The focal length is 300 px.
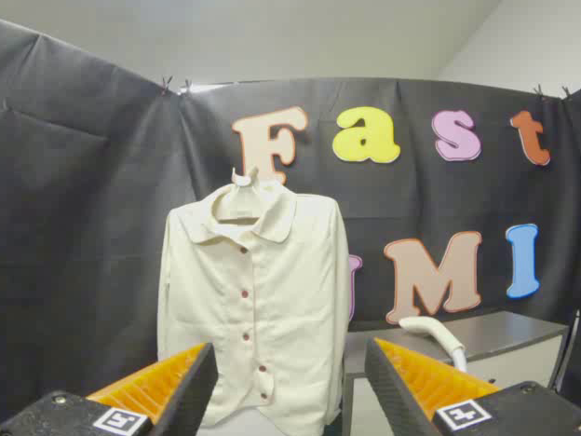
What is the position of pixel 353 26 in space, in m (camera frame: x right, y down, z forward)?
(0.462, -1.653, 1.826)

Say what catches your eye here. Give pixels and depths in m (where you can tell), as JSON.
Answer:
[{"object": "cream shirt", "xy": [255, 307], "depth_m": 0.573}, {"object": "white steamer", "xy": [434, 332], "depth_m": 0.591}, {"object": "pale hanger", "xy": [242, 195]}, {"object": "dark cloth wall", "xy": [47, 227], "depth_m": 0.532}, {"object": "grey table", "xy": [504, 334], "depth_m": 0.521}]

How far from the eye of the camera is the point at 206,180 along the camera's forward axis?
3.349ft

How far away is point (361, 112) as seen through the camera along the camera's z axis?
101.1 centimetres

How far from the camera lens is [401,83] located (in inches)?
40.36

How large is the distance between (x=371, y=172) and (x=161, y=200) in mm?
684

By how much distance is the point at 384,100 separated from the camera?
3.337 ft

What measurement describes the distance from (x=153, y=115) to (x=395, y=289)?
1.049 m

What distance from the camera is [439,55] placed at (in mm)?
2032

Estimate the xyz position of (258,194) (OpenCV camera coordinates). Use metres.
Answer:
(-0.069, -0.058, 0.647)

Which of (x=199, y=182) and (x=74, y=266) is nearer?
(x=74, y=266)

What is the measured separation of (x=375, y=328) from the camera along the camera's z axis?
0.906 meters

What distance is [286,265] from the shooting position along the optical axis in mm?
587

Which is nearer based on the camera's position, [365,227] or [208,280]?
[208,280]

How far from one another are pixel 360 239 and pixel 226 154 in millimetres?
562

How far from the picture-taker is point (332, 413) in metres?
0.509

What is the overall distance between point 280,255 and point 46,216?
1.801 feet
